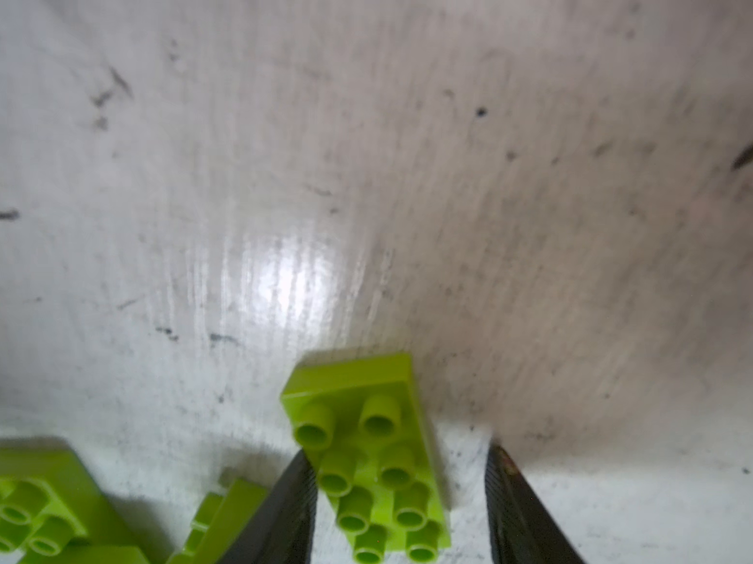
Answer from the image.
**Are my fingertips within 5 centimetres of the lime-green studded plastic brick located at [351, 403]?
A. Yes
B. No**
A.

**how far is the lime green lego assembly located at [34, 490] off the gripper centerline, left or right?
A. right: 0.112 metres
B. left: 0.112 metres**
B.

